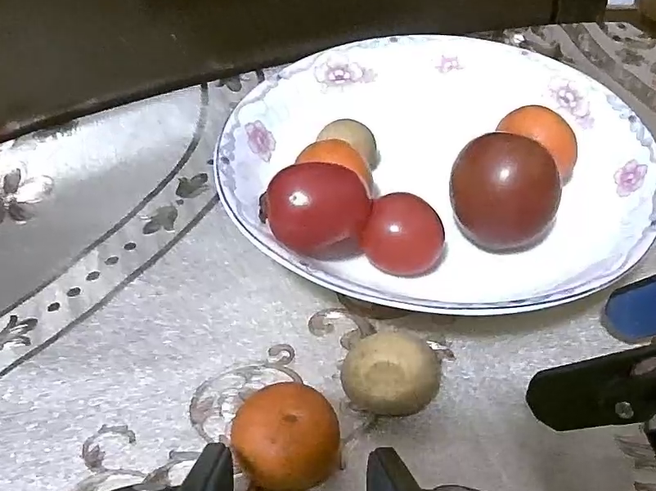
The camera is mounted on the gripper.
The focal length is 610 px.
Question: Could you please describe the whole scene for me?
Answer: A white plate with a floral rim sits on a patterned, light-coloured tablecloth and holds several round red, orange and tan fruits or vegetables. Another orange item and a tan one lie on the cloth in front of the plate. Dark gripper tips show at the bottom edge, and a black and blue object is partly visible at the right.

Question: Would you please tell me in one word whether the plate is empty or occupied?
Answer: Occupied

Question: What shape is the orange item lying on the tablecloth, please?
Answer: It is round, like a ball.

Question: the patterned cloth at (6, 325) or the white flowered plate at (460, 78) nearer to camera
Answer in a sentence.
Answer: When the patterned cloth at (6, 325) and the white flowered plate at (460, 78) are compared by distance to the camera, the closer is the patterned cloth.

